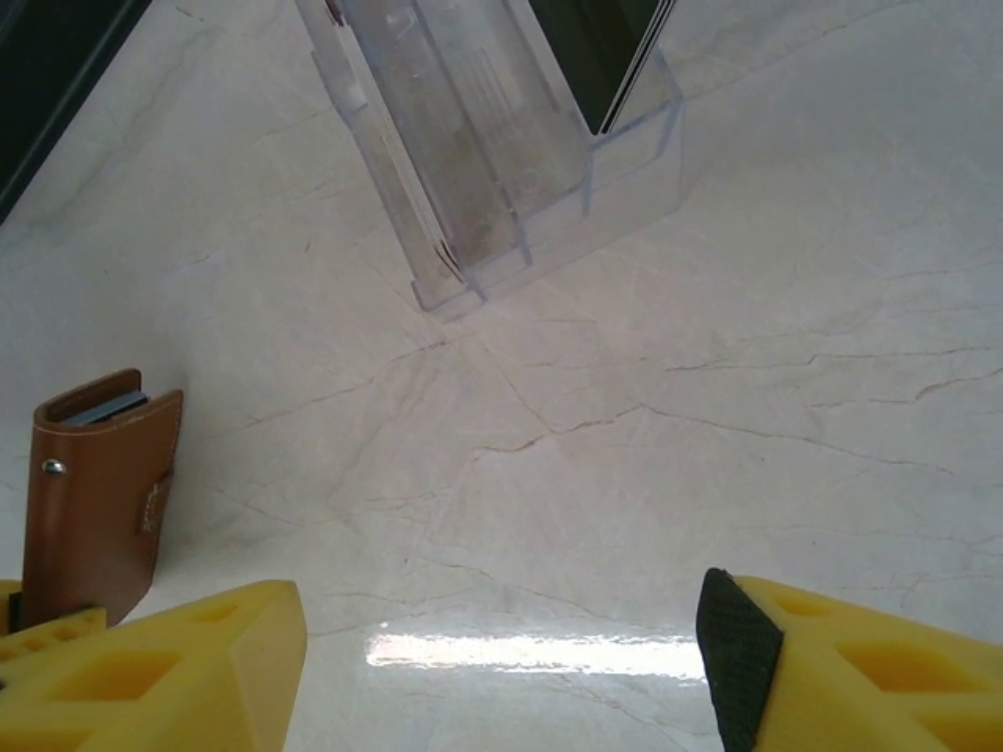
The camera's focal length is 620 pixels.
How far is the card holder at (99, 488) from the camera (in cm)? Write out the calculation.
Physical size ≈ 9.5 cm
Opposite edges: (88, 607), (111, 375)
Size in the image = √((111 − 88)² + (607 − 375)²) = 233 px
Distance = focal length × physical size ÷ size in the image = 620 × 9.5 ÷ 233 = 25.3 cm
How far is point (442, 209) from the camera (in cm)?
24.8
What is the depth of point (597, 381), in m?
0.23
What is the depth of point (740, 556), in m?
0.22
